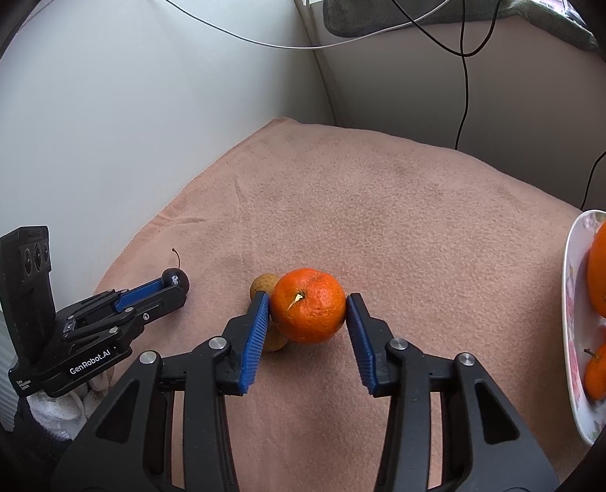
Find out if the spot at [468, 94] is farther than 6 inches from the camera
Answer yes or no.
yes
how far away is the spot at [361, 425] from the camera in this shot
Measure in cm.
Approximately 9.8 centimetres.
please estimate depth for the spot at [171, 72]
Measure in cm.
Approximately 20.1 centimetres.
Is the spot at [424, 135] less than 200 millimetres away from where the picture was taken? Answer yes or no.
no
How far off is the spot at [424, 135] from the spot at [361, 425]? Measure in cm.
39.6 centimetres or so.
